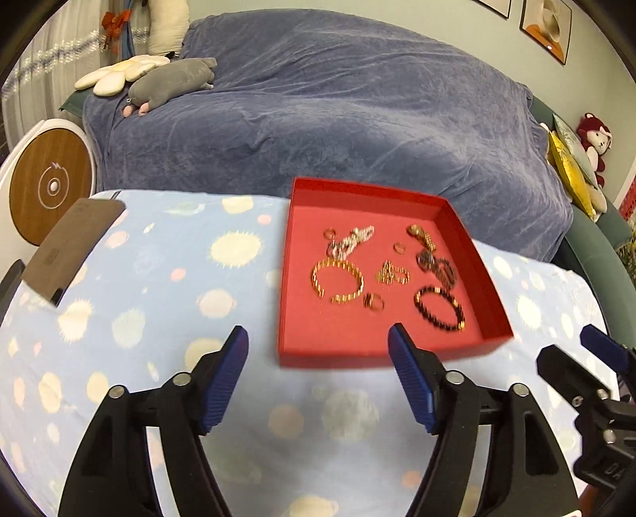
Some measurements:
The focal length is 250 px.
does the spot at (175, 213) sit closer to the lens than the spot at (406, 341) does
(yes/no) No.
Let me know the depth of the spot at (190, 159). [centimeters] 69.8
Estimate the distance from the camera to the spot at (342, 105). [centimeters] 75.5
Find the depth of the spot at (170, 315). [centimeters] 21.8
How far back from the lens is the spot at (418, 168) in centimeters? 68.2
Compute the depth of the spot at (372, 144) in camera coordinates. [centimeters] 66.1
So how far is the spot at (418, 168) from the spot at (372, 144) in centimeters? 16.5
